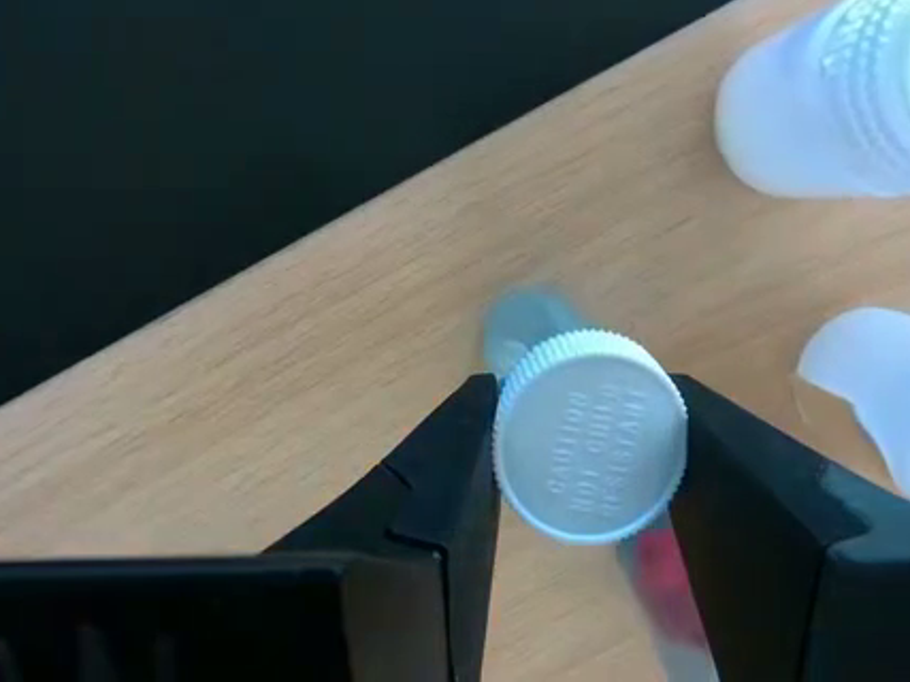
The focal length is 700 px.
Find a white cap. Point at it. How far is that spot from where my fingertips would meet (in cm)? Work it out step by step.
Where the fingertips would meet: at (600, 416), depth ≈ 10.9 cm
White cap: at (589, 440), depth ≈ 9.1 cm
Ahead = object depth − fingertip depth = 9.1 − 10.9 = -1.8 cm
Right of the fingertips ≈ -0.3 cm
Down from the fingertips ≈ 0.0 cm
Total distance = √(ahead² + right² + down²) = √((-1.8)² + (-0.3)² + 0.0²) = 1.8 cm
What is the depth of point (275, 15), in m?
0.179
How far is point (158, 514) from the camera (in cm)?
14.7
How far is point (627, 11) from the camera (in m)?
0.184
